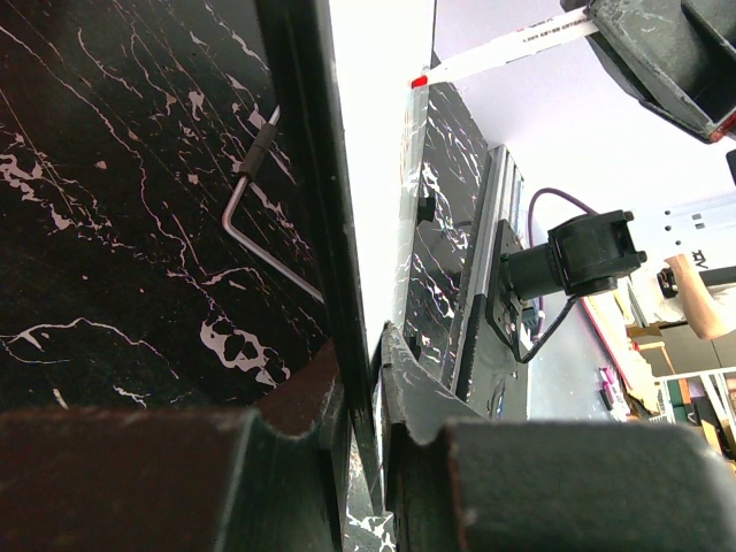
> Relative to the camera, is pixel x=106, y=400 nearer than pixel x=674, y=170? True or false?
true
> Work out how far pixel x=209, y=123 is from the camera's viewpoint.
Close to 28.1 centimeters.
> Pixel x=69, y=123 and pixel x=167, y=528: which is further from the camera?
It would be pixel x=69, y=123.
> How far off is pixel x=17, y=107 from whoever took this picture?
Around 19.7 centimeters.
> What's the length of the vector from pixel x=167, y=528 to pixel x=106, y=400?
Best guess: 19.0 centimeters.
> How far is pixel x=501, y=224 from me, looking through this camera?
Somewhere near 59.5 centimeters.
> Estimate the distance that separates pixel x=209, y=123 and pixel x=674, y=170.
Best guess: 76.7 centimeters.
